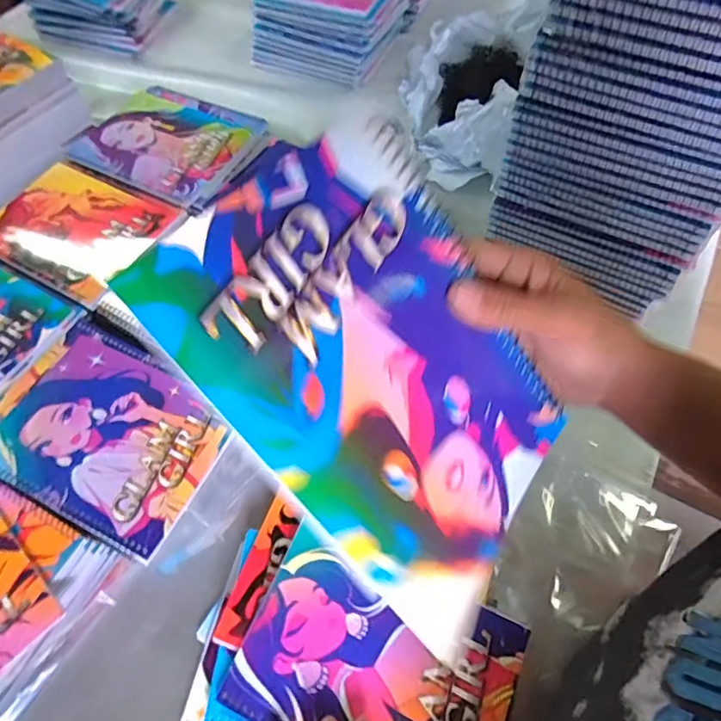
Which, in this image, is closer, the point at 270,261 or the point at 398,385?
the point at 270,261

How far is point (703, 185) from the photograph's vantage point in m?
0.431

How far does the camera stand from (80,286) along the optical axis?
1.853ft

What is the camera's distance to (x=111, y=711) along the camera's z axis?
0.427 metres

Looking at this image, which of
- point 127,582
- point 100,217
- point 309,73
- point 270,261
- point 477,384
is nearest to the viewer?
point 270,261

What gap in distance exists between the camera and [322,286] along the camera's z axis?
214mm

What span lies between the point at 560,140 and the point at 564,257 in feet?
0.430

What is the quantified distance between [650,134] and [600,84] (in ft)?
0.186

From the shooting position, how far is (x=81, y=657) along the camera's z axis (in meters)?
0.439

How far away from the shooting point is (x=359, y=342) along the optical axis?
0.221 m

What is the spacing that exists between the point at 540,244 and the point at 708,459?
31.7cm

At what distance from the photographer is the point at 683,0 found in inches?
13.41

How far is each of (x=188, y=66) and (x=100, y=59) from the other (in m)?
0.150

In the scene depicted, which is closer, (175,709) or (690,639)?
(690,639)

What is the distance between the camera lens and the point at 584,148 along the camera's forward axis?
0.461 metres

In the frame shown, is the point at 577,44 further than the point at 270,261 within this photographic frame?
Yes

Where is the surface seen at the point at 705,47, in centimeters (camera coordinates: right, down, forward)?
(23.2, -21.1, 35.4)

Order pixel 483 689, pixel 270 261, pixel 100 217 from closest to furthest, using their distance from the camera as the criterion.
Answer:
pixel 270 261
pixel 483 689
pixel 100 217

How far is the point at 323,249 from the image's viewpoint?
0.217 m

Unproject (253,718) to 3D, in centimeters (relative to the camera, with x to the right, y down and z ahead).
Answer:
(-7.9, 26.4, 38.8)

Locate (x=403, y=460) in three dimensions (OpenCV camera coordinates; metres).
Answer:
(0.019, 0.043, 0.226)

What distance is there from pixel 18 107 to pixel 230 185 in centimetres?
27.8

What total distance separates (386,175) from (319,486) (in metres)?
0.141
